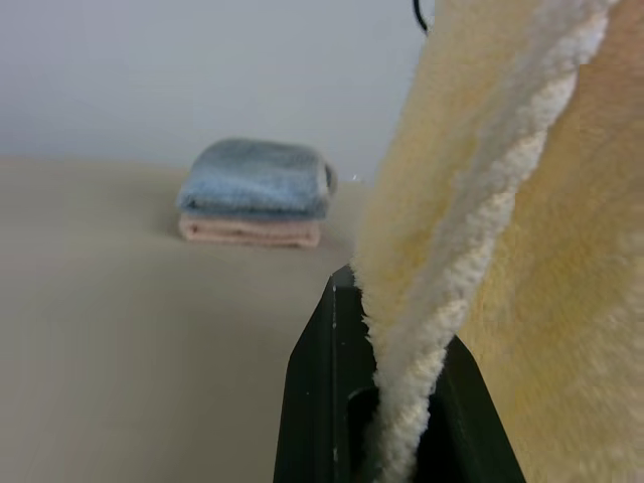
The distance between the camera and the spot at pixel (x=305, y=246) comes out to 426 millimeters.
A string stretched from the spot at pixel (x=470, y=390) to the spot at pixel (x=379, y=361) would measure 15 millimeters.
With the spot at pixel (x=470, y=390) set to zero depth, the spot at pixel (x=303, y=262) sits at 337 millimeters.
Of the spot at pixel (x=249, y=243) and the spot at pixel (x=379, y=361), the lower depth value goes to the spot at pixel (x=379, y=361).
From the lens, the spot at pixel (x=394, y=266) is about 69 millimeters away.
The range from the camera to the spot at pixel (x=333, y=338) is 63 millimeters.
